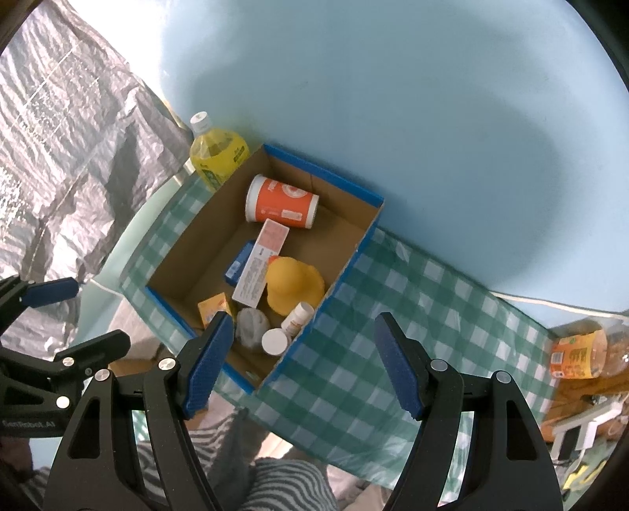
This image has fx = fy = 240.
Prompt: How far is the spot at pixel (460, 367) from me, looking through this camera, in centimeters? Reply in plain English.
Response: The distance between the lens and the spot at pixel (460, 367) is 31.2 cm.

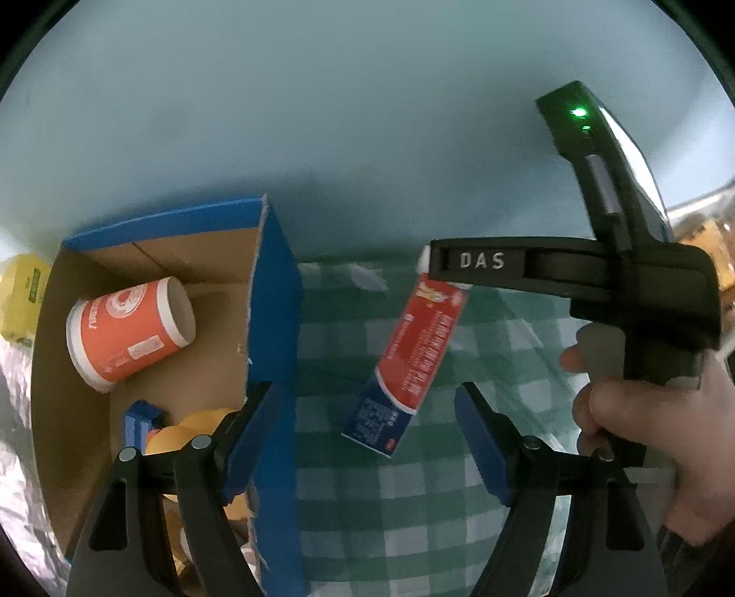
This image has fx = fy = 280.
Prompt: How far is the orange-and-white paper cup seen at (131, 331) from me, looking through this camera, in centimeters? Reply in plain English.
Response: The distance between the lens and the orange-and-white paper cup seen at (131, 331) is 15.3 cm.

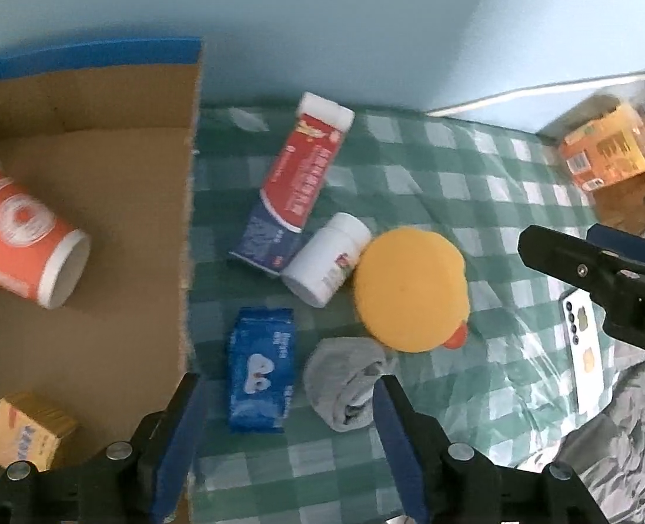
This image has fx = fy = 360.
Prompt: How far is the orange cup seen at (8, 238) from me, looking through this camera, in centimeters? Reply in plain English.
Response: The distance between the lens and the orange cup seen at (8, 238) is 16.8 cm.

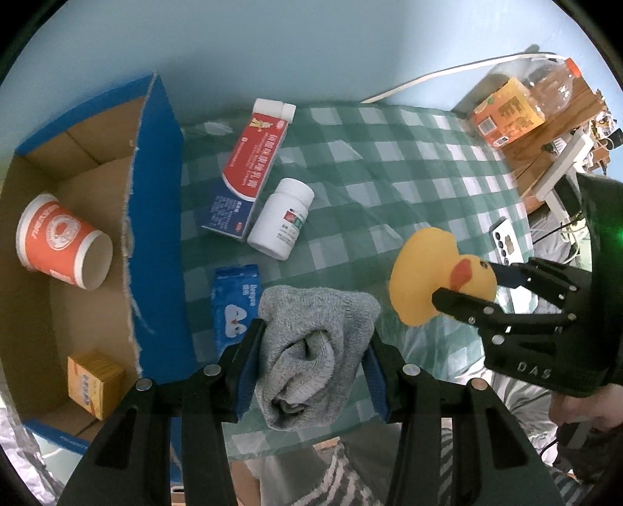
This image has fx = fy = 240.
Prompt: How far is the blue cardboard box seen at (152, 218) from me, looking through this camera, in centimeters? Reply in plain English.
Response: The distance between the lens and the blue cardboard box seen at (152, 218) is 14.9 cm.

